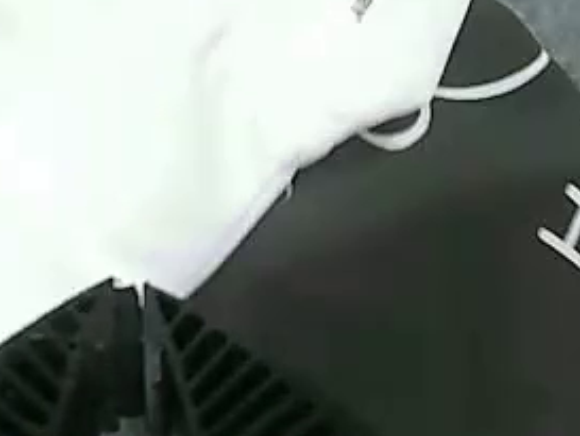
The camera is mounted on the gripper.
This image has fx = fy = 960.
Of point (x=137, y=96) and point (x=468, y=43), nearest the camera position is point (x=137, y=96).
The vector from point (x=77, y=15) to point (x=137, y=96) has a length of 0.8 inches.
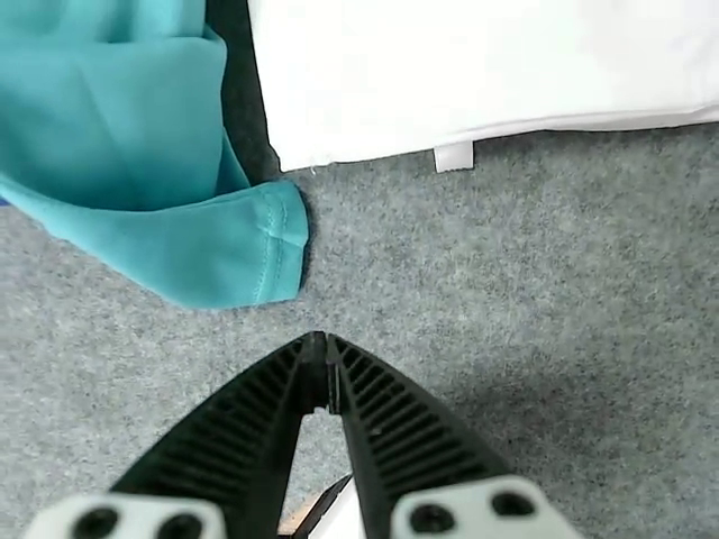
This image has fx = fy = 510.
Of point (x=544, y=254) and point (x=483, y=54), nearest the camera position is point (x=483, y=54).
The vector from point (x=544, y=254) to point (x=606, y=107) has a length of 2.3 inches.
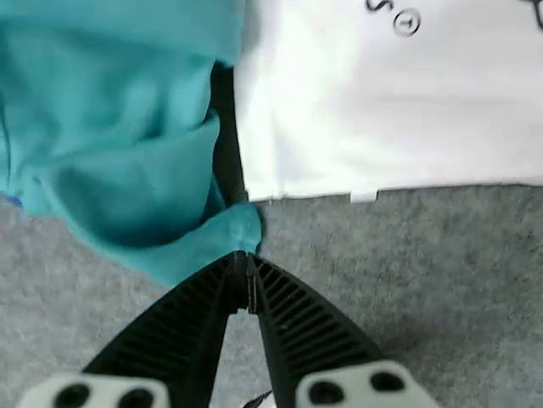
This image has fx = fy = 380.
The vector from point (x=82, y=211) to point (x=41, y=337) has a length of 6.1 inches.
